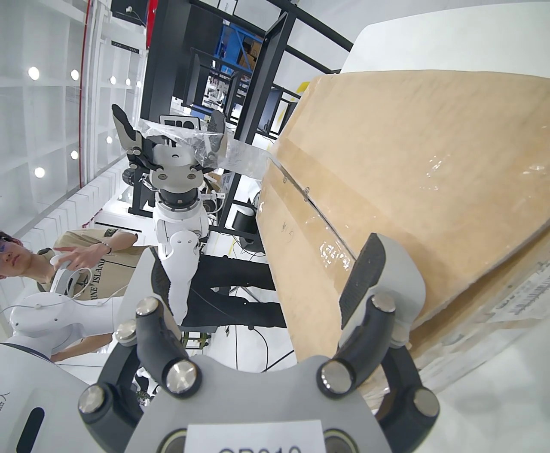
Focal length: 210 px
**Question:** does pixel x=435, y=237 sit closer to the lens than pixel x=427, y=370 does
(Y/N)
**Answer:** Y

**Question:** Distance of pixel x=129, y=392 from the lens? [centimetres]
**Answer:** 6.5 centimetres

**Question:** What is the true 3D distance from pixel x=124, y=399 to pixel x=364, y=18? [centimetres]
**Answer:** 227.3 centimetres

